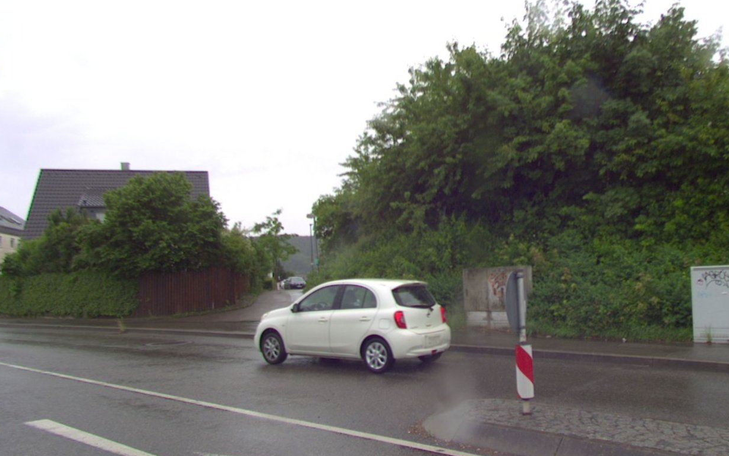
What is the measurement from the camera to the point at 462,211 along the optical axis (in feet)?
63.2

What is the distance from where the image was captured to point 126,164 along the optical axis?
141 ft

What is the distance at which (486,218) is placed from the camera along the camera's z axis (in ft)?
59.4

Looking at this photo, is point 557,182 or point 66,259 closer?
point 557,182

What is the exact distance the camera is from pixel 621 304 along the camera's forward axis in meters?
12.5

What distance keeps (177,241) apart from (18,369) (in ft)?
38.8

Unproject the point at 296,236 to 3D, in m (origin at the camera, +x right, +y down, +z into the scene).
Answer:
(-5.36, 0.72, 48.64)

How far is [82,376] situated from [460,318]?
650cm

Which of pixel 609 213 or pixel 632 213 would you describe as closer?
pixel 609 213

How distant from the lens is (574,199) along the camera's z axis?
17069 mm

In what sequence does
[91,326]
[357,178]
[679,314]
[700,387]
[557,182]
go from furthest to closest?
[91,326] → [357,178] → [557,182] → [679,314] → [700,387]

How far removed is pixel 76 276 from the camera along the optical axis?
2531 cm

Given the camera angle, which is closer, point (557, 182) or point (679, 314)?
point (679, 314)

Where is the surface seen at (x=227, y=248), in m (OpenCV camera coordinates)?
(-5.53, 0.83, 25.07)

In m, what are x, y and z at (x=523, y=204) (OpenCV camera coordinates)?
(4.77, -0.69, 17.45)

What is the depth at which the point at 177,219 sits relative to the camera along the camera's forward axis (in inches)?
933

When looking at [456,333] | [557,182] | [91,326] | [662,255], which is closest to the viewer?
[456,333]

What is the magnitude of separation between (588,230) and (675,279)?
3.79 metres

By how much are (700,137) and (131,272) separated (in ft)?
65.5

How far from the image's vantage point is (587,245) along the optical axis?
1527 centimetres

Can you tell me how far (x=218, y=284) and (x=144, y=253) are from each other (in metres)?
2.97

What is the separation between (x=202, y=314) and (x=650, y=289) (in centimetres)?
1710

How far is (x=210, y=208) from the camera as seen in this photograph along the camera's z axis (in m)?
24.2
